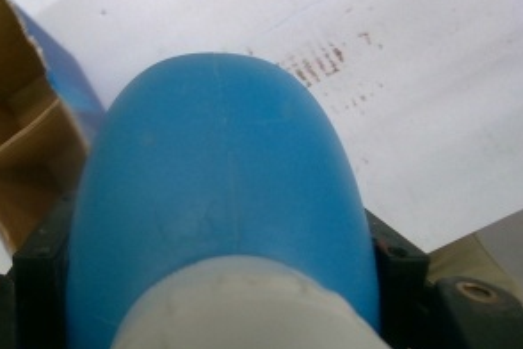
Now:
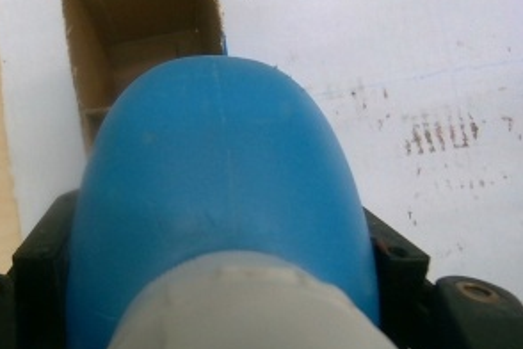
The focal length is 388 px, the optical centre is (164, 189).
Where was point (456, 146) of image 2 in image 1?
[328, 74]
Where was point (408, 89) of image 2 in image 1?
[268, 41]
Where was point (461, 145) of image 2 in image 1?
[332, 71]
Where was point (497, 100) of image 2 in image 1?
[348, 22]
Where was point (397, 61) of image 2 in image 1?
[250, 20]
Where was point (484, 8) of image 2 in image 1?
out of view
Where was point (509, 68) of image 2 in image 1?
out of view
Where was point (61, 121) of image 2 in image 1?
out of view
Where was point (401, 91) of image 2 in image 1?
[263, 45]
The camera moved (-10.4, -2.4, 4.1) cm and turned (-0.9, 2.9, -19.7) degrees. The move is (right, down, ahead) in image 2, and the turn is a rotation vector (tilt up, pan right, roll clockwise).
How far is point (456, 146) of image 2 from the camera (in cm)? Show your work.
In image 1: (328, 74)
Lens distortion: small
With the camera's turn undone = (328, 74) rotated by (0.9, -2.9, 19.7) degrees = (336, 128)
Disparity in x = 336 − 456 = -120 px
Pixels from centre = 336 − 164 = 172 px
Depth = (focal length × move right − pixels from centre × move ahead) / disparity = (388 × (-10.4) − 172 × 4.1) / (-120) = (-4035.2 − 705.2) / (-120) = -4740.4 / (-120) = 39.5 cm
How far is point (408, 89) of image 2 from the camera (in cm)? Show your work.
In image 1: (268, 41)
Lens distortion: small
With the camera's turn undone = (268, 41) rotated by (0.9, -2.9, 19.7) degrees = (292, 76)
Disparity in x = 292 − 408 = -116 px
Pixels from centre = 292 − 164 = 128 px
Depth = (focal length × move right − pixels from centre × move ahead) / disparity = (388 × (-10.4) − 128 × 4.1) / (-116) = (-4035.2 − 524.8) / (-116) = -4560 / (-116) = 39.3 cm
